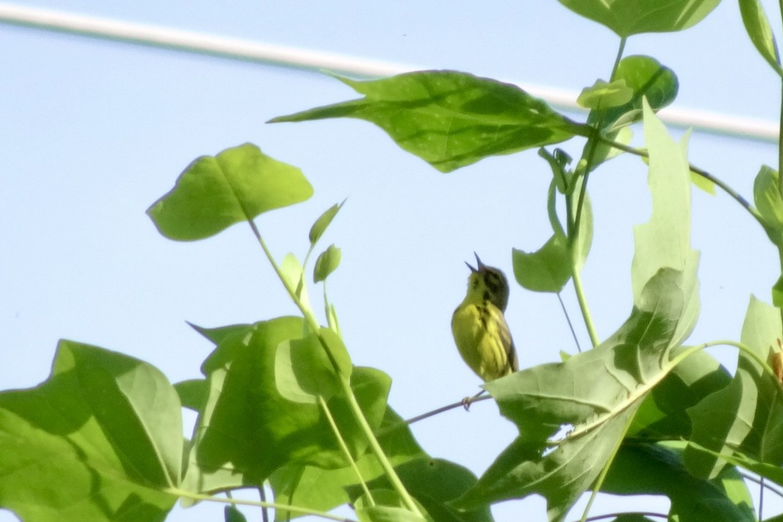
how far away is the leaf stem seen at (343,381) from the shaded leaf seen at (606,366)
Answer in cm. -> They're about 12.9 centimeters apart.
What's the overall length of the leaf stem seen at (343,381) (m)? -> My estimate is 0.164 meters.
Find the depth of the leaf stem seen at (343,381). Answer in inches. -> That's 28.4 inches.
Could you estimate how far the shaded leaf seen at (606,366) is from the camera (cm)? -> 72.4 centimeters.
